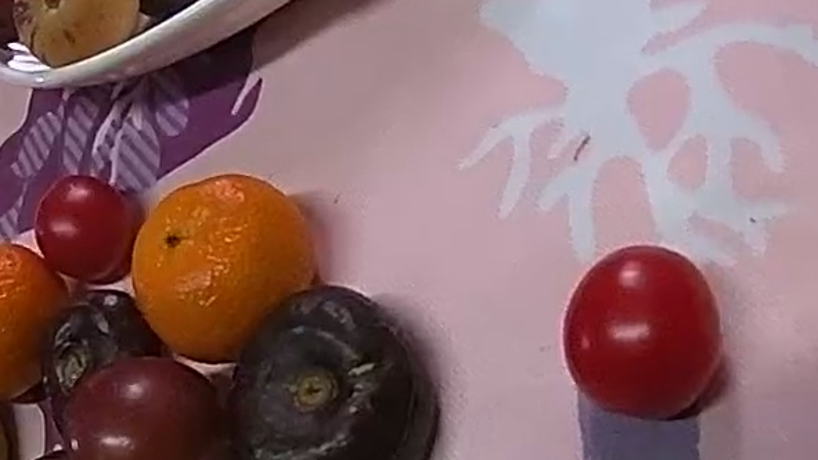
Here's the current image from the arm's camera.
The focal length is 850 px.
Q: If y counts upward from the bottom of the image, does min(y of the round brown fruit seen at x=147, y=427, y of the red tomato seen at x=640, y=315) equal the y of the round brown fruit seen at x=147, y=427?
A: yes
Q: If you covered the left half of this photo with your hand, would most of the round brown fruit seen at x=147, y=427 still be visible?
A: no
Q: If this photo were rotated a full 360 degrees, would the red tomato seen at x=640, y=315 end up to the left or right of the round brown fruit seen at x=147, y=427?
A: right
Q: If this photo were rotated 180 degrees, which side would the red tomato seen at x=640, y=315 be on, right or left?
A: left
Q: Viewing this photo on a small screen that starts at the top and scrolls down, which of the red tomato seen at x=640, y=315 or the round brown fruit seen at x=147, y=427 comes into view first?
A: the red tomato
